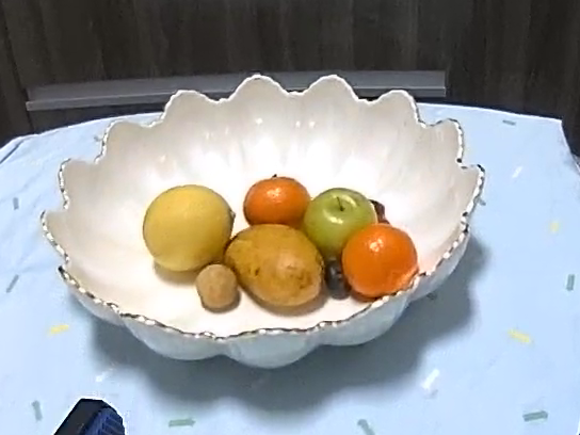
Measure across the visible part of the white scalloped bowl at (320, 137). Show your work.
Physical size: about 26.6 cm
Edge pixels: (61, 264), (482, 176)
Apparent size = sqrt((482 - 61)^2 + (264 - 176)^2) = 430 px
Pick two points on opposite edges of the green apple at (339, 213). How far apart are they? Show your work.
Physical size: about 4.3 cm
Edge pixels: (312, 241), (360, 193)
Apparent size = sqrt((360 - 312)^2 + (241 - 193)^2) = 68 px
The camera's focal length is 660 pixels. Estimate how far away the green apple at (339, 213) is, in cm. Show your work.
Depth = focal length * physical size / apparent size = 660 * 4.3 / 68 = 41.7 cm
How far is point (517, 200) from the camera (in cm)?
49.0
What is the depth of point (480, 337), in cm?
38.4
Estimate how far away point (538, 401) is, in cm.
34.0
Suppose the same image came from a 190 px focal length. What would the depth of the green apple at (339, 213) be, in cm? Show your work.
Depth = focal length * physical size / apparent size = 190 * 4.3 / 68 = 12.0 cm
